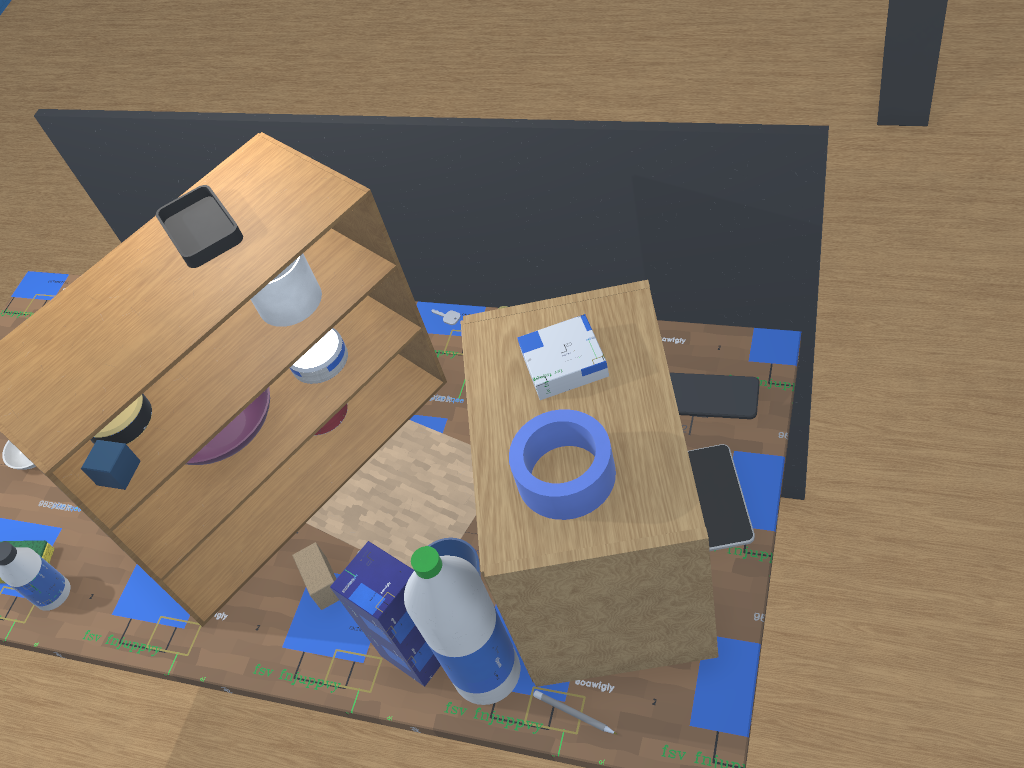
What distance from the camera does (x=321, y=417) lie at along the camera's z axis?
1.451 m

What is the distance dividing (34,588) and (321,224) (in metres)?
0.673

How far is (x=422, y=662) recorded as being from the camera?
1.305 m

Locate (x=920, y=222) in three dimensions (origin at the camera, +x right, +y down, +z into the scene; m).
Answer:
(1.091, -0.431, 2.804)

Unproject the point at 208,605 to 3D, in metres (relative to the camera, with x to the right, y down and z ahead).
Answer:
(-0.423, 0.309, 1.463)

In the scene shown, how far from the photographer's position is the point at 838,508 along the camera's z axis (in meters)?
2.357

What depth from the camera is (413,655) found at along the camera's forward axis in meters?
1.278

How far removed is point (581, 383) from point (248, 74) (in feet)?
9.964

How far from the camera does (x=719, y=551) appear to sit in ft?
4.503

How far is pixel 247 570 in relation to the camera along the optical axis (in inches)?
58.45

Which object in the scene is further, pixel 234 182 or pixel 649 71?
pixel 649 71

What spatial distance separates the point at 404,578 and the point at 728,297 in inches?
36.99

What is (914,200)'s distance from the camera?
2854 mm

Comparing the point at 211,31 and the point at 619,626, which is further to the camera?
the point at 211,31

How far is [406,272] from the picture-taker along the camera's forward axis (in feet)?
6.792

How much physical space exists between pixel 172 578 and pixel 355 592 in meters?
0.431

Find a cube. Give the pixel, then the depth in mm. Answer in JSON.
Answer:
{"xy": [110, 464], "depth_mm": 1243}
